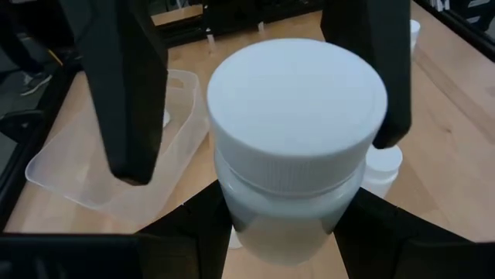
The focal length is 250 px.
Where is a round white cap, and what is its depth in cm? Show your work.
Pixel: (298, 94)
Edge pixels: (211, 117), (383, 117)
Apparent size = 383 - 211 = 172 px
Real size ~ 3.4 cm
Distance = focal length * real size / apparent size = 250 * 3.4 / 172 = 4.9 cm
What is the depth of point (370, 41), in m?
0.070
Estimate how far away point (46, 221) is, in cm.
32.8
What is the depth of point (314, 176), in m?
0.051
